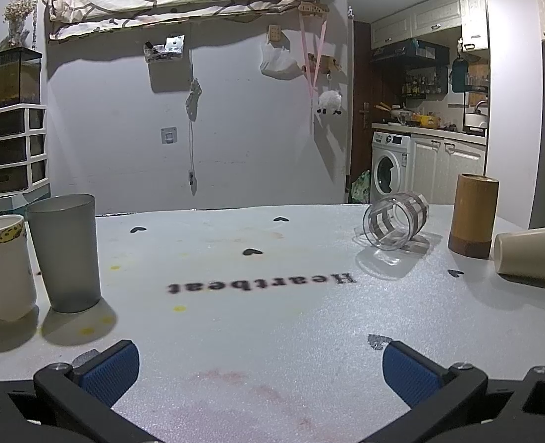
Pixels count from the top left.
[request] Is pixel x=43, y=142 less than 3 m out from the lens?
[reply] yes
[request] Could you estimate how far pixel x=126, y=185 is from the camera?
[reply] It's 1.25 m away.
[request] Pixel x=414, y=417 and pixel x=370, y=164: how much farther off is the second one?
[reply] Around 3.46 m deeper.
